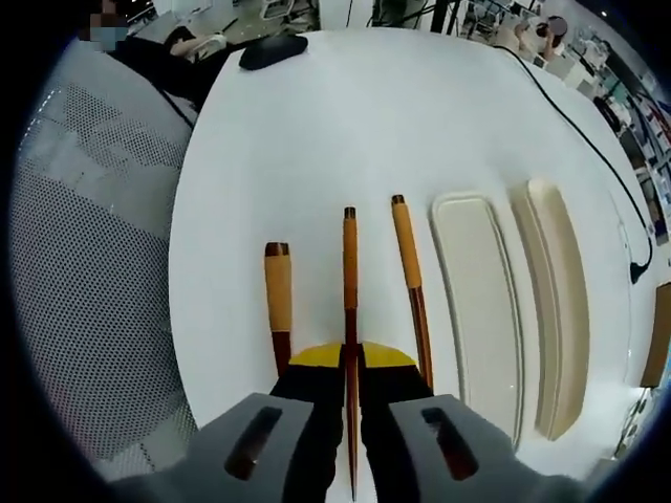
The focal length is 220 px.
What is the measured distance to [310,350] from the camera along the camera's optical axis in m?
0.097

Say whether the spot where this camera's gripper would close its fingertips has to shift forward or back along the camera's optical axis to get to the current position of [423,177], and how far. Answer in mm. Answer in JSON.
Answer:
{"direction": "forward", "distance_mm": 25}

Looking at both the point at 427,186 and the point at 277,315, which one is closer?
the point at 277,315

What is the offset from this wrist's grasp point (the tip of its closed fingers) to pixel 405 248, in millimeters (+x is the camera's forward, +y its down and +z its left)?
(7, -53, -25)

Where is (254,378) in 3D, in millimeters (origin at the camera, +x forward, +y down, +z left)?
(116, 87, 60)

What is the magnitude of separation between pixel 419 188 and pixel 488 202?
5.7cm

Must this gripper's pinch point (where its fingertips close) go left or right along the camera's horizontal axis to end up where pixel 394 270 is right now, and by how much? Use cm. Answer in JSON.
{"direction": "right", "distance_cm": 1.8}

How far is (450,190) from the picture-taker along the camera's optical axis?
0.149 m

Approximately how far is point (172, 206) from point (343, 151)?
18.1 cm

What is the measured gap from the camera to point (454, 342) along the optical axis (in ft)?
0.391

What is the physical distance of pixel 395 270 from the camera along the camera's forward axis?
0.134m

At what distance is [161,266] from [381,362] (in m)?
0.204

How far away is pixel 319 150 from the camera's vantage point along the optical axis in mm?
162

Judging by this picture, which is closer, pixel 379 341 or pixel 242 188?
pixel 379 341

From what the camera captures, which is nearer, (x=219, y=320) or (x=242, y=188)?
(x=219, y=320)

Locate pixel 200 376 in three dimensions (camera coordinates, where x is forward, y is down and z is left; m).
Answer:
(0.114, 0.096, 0.107)

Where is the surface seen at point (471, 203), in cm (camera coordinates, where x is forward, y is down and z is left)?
(14.4, -3.0, -9.2)

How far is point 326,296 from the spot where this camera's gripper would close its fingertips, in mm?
34

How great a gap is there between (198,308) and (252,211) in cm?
8.2

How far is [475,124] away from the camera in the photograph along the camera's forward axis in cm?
17.1

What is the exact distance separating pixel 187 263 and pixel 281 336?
0.314 ft

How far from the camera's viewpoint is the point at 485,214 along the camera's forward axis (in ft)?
0.465

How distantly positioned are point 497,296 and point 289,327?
0.138 m

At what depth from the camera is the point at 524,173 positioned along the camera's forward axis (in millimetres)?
155

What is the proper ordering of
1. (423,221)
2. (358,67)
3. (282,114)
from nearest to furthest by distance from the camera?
(423,221), (282,114), (358,67)

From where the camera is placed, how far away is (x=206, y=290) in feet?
0.435

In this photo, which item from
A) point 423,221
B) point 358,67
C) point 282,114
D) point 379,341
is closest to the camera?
point 379,341
